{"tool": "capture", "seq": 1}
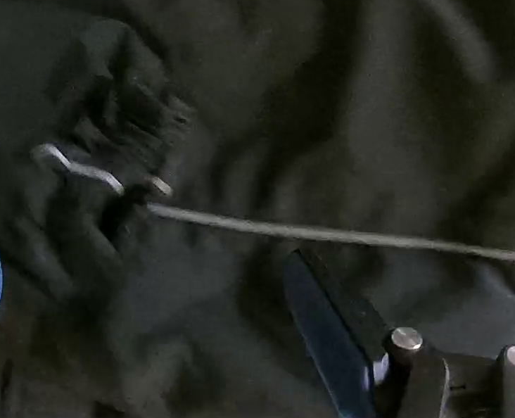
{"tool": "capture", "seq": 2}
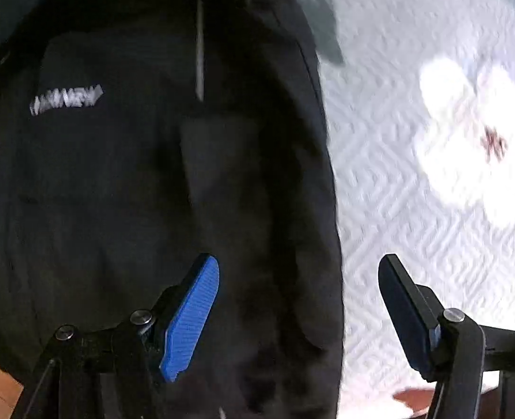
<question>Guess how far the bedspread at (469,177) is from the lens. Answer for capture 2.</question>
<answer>6.6in.</answer>
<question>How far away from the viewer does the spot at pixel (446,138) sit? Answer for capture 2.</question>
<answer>6.7in.</answer>
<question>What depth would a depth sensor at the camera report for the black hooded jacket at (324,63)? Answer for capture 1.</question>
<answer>7.3in.</answer>
